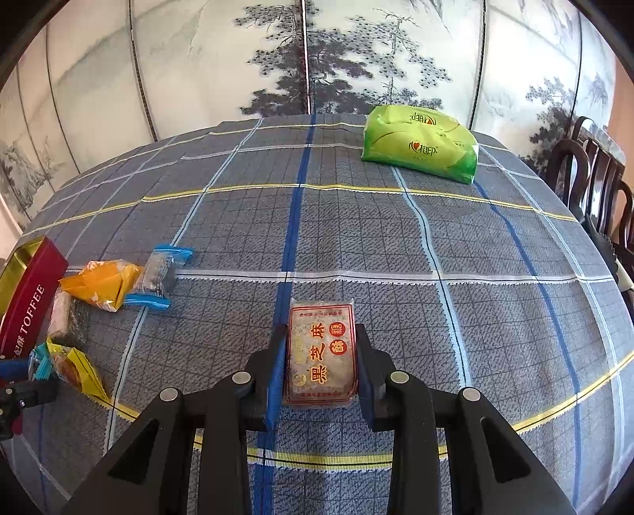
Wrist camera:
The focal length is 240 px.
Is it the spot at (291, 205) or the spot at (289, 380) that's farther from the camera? The spot at (291, 205).
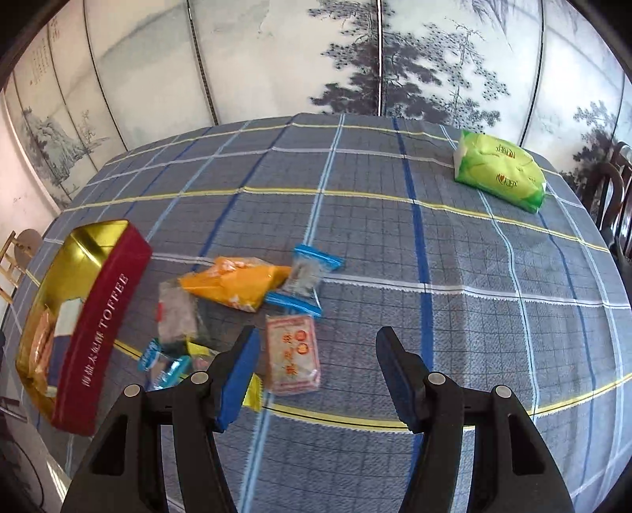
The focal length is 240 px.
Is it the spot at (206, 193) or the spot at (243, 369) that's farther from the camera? The spot at (206, 193).
